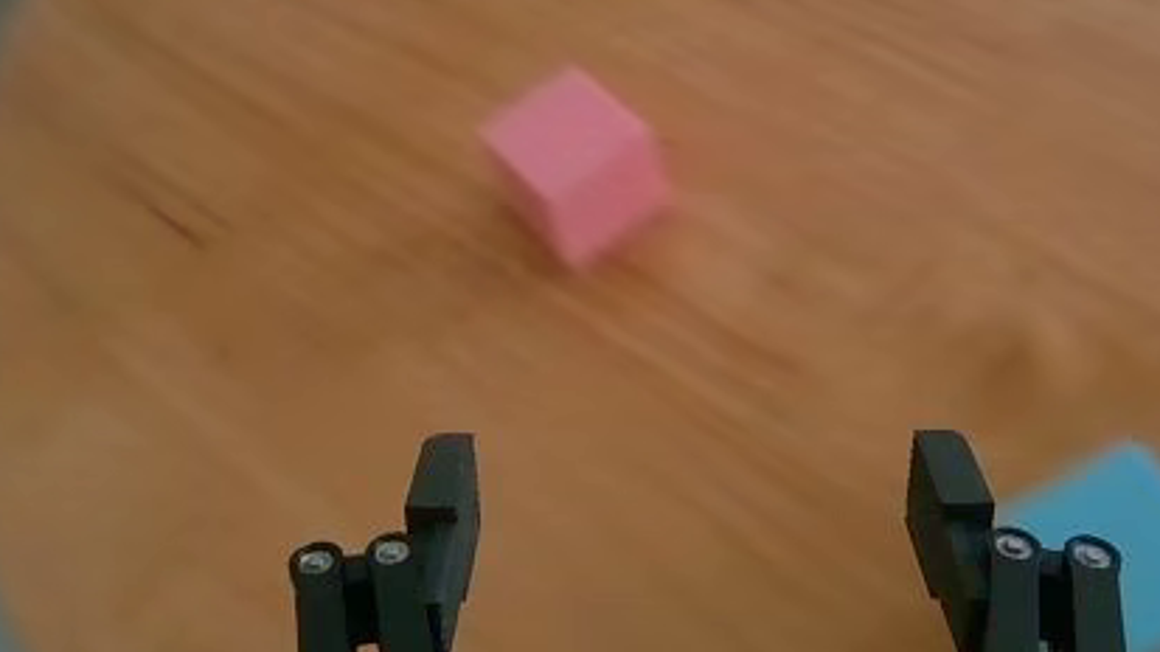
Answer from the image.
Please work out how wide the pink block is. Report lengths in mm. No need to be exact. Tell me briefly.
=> Measured across, the pink block comes to 35 mm.
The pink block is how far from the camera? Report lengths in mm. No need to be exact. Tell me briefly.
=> In this image, the depth of the pink block is roughly 255 mm.
